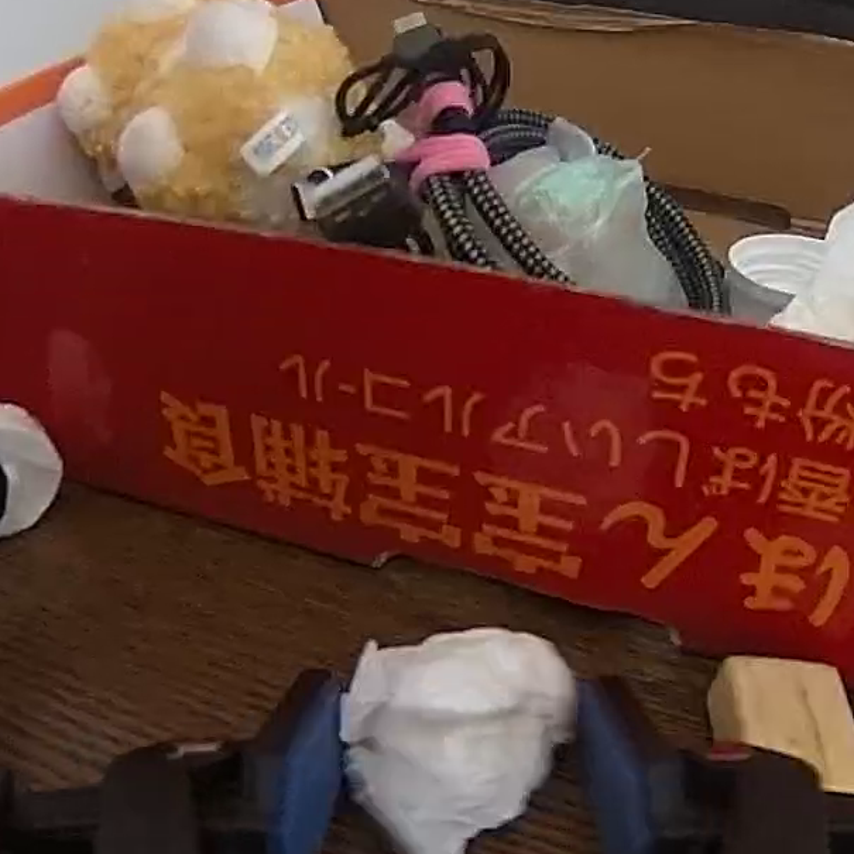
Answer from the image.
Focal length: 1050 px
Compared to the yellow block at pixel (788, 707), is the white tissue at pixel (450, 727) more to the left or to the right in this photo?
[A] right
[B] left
B
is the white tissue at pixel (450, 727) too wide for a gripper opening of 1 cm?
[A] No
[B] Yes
B
